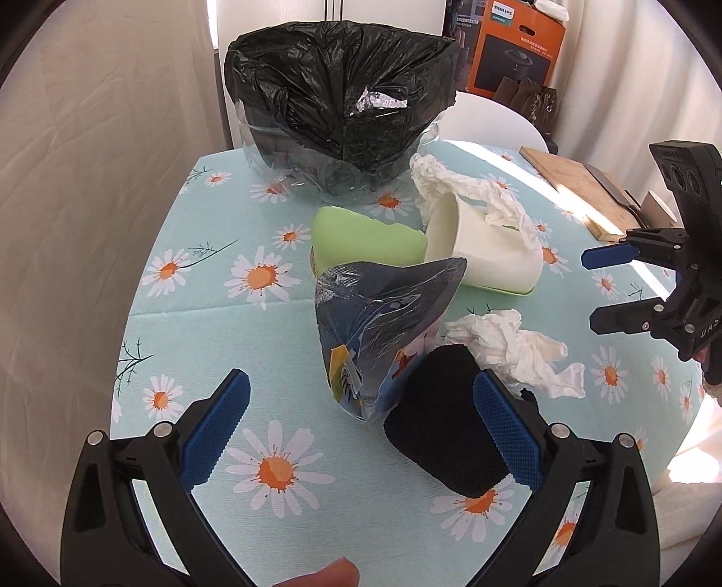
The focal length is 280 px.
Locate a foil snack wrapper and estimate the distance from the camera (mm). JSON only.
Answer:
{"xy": [384, 325], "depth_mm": 128}

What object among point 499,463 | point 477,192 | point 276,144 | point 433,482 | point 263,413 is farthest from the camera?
point 276,144

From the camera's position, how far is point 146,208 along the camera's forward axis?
48.4 centimetres

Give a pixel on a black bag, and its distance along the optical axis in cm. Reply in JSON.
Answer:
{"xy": [342, 94], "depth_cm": 16.7}

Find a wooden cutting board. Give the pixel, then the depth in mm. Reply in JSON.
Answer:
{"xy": [573, 190], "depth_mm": 348}

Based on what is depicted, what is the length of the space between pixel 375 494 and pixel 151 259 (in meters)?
0.297

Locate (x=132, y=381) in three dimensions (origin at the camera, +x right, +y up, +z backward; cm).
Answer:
(-18.4, -7.1, -16.0)

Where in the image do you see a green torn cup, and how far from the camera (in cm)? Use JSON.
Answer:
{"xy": [361, 239], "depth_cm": 14.0}

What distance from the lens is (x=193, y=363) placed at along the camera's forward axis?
6.99 inches

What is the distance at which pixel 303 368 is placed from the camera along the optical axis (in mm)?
184

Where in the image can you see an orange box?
(515, 45)

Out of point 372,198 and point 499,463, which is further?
point 372,198

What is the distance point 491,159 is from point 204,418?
1.652 ft

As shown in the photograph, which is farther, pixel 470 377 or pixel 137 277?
pixel 137 277

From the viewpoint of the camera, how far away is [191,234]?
0.257m

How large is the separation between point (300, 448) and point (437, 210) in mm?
197

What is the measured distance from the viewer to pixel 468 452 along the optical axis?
116mm

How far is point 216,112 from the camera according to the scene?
2.894 ft

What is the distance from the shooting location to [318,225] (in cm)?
14.8

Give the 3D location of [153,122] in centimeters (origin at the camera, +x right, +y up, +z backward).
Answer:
(-51.4, 42.7, -44.6)

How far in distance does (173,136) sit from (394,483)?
0.888 metres

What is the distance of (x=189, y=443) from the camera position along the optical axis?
0.060 meters

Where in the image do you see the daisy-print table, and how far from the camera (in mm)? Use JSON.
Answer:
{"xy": [216, 325], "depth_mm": 198}
